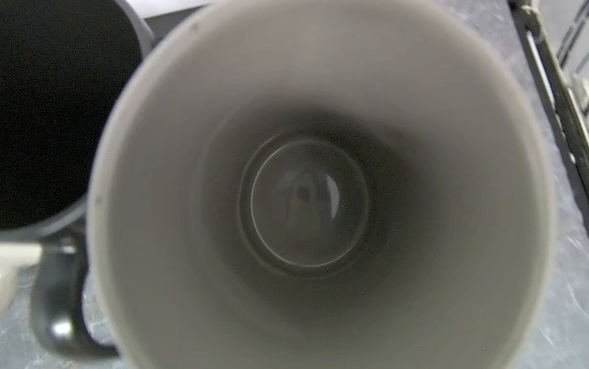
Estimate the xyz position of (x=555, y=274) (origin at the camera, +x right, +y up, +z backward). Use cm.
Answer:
(14.4, -4.6, -14.1)

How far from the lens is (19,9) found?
10.6 centimetres

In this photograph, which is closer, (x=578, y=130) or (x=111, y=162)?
(x=111, y=162)

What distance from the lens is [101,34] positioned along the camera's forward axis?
0.373ft

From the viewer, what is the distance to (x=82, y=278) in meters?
0.10

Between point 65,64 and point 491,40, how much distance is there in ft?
0.76

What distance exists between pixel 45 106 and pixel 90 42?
0.117 feet

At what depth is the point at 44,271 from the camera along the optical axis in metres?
0.10

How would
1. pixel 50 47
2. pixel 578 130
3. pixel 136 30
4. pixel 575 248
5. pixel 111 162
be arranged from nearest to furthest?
pixel 111 162
pixel 136 30
pixel 50 47
pixel 575 248
pixel 578 130

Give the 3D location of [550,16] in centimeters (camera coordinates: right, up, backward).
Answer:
(20.9, 12.7, -21.7)

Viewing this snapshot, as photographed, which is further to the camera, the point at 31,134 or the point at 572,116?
the point at 572,116

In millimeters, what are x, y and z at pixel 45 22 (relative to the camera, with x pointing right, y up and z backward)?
(-88, 54, -111)

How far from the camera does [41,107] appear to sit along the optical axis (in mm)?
130

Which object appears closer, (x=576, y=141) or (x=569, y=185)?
(x=569, y=185)

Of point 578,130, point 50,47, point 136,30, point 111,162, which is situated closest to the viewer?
point 111,162

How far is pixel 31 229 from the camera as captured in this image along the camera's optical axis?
81 millimetres

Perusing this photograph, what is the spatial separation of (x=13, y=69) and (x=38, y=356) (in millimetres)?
151

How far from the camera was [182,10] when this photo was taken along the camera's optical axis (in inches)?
9.17

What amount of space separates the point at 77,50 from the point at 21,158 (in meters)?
0.05

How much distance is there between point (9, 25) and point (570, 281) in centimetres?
27.0

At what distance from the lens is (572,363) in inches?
5.17

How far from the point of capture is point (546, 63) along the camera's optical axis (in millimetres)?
219

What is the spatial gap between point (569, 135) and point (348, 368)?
25.5 cm
